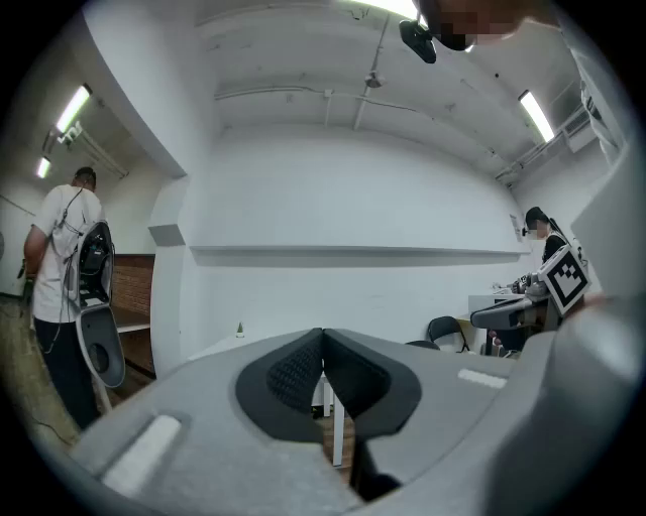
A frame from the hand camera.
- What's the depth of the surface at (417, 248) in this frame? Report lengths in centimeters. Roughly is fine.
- The depth is 134 centimeters.
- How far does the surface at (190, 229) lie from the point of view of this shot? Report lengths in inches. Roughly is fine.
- Estimated at 44 inches.
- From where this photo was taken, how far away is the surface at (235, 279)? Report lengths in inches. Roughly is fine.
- Its depth is about 49 inches.
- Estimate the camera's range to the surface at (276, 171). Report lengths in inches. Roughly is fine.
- Roughly 54 inches from the viewpoint.
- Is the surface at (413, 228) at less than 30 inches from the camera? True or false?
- false
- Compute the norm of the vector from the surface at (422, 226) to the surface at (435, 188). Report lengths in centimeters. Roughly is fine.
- Just about 68 centimeters.
